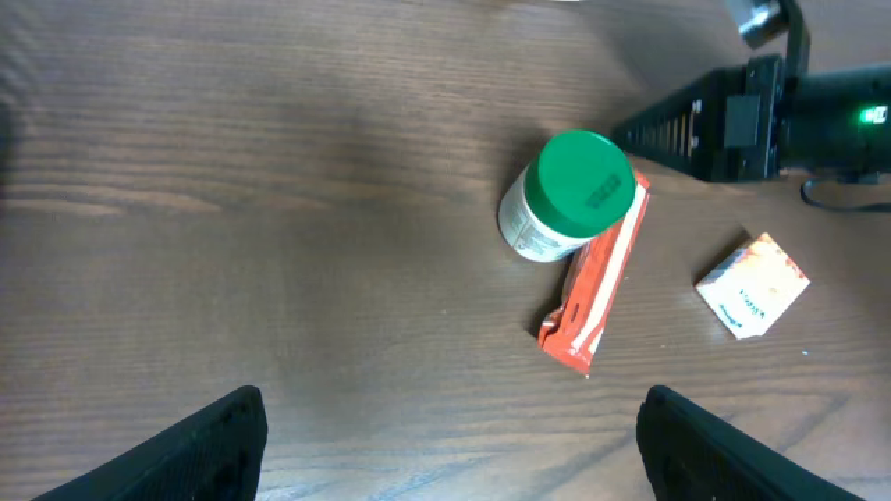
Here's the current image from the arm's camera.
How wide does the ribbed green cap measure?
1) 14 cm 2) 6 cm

2

